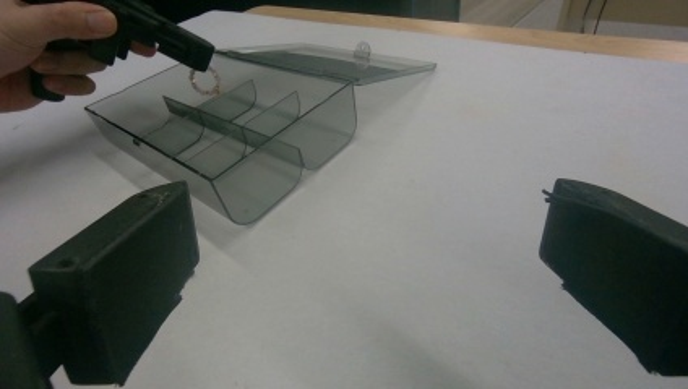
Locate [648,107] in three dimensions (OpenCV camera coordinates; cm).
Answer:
(21.4, -6.1, 24.6)

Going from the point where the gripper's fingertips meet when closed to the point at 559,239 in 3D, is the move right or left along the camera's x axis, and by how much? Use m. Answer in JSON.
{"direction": "right", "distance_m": 0.038}

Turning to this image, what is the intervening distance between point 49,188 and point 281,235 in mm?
218

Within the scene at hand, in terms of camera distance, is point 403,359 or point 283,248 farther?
point 283,248

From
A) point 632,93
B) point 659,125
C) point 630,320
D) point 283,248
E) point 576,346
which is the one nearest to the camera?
point 630,320

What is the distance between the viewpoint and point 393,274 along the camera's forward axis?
178 millimetres

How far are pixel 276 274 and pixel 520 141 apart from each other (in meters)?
0.183

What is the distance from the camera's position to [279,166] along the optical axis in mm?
218

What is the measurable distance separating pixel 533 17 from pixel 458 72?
2324mm

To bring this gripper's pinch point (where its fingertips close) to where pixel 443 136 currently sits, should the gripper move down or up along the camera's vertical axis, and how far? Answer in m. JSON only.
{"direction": "up", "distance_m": 0.048}

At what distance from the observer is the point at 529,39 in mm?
405

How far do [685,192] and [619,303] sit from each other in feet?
0.598

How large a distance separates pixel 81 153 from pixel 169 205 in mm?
321

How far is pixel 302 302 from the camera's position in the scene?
0.174 meters

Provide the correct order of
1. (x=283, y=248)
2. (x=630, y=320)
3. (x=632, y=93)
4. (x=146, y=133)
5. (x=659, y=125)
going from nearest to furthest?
1. (x=630, y=320)
2. (x=283, y=248)
3. (x=659, y=125)
4. (x=632, y=93)
5. (x=146, y=133)

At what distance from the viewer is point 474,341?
5.81 inches

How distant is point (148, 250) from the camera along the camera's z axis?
0.067 meters

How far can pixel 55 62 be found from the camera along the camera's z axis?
10.90 inches

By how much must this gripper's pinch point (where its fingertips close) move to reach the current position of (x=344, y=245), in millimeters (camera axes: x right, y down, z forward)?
(-8, 22, 84)

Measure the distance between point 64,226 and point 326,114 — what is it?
200 millimetres

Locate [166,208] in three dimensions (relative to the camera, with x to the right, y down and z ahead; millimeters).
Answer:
(-37, 3, 73)

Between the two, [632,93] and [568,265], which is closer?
[568,265]

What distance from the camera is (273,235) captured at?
210 millimetres

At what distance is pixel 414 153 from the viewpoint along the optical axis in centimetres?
24.9

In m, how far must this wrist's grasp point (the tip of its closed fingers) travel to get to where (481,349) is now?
0.082

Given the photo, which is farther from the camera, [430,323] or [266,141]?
[266,141]

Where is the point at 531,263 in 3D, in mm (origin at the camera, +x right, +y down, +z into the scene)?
(91, 34, 171)
